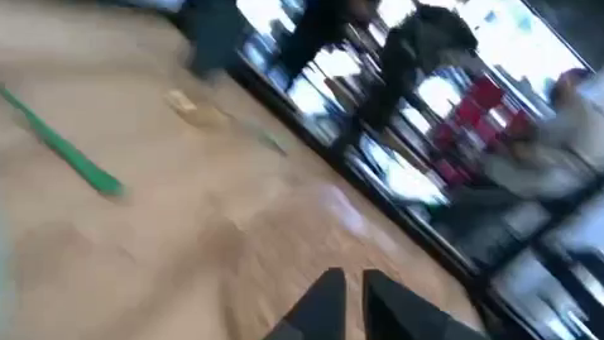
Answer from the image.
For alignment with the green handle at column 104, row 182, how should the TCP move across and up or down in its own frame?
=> It's 17.2 cm to the left and 2.2 cm down in the gripper's frame.
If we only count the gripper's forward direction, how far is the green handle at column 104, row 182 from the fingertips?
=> 19.5 cm ahead.
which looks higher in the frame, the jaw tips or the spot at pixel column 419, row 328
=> In the frame, the jaw tips appear higher than the spot at pixel column 419, row 328.
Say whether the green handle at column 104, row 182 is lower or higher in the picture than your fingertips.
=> In the picture, the green handle at column 104, row 182 appears higher than the fingertips.
